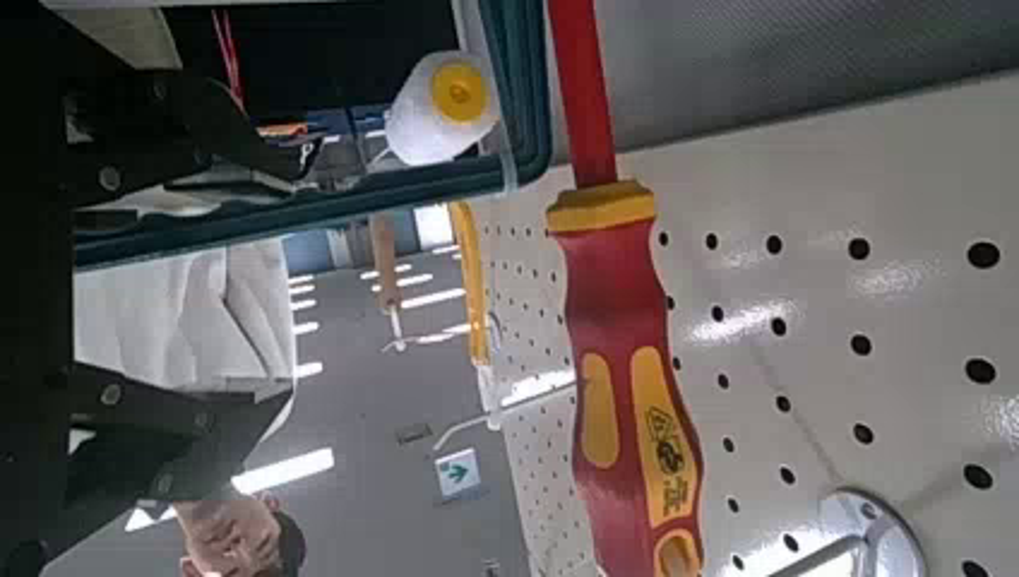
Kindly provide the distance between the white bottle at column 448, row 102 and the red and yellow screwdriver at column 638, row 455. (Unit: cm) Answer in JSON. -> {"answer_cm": 17.7}
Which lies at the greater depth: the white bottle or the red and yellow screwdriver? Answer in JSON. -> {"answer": "white bottle"}
